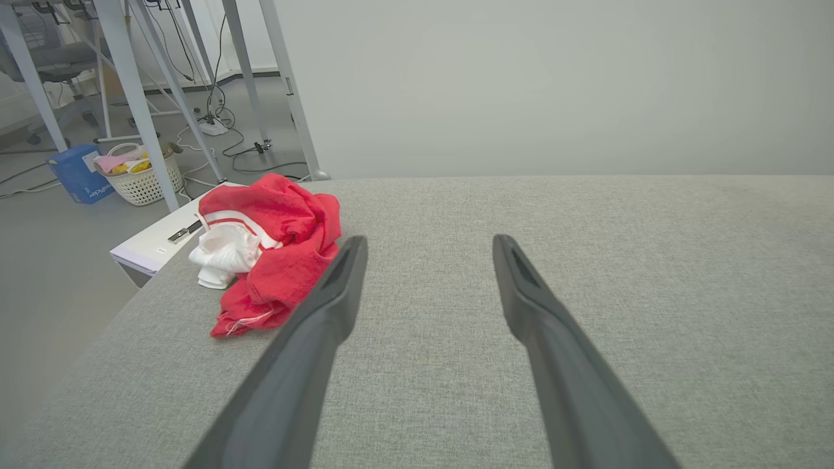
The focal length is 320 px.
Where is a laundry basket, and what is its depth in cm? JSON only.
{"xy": [137, 187], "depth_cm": 113.2}
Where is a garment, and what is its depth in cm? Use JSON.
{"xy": [288, 215], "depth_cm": 26.3}
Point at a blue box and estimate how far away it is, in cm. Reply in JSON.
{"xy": [88, 186], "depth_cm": 119.5}
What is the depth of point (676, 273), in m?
0.27
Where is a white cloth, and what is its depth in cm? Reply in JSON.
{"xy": [227, 253], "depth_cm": 28.0}
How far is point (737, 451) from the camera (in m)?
0.17
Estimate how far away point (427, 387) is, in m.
0.22
